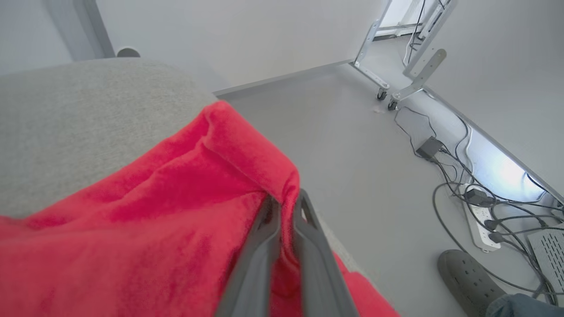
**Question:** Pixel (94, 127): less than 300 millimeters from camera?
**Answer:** yes

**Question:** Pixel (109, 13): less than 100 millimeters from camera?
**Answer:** no

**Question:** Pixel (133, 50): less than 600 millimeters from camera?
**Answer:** yes

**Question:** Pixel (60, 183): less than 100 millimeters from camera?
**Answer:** no

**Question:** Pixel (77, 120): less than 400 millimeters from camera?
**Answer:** yes

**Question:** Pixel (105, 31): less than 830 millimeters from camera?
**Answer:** yes

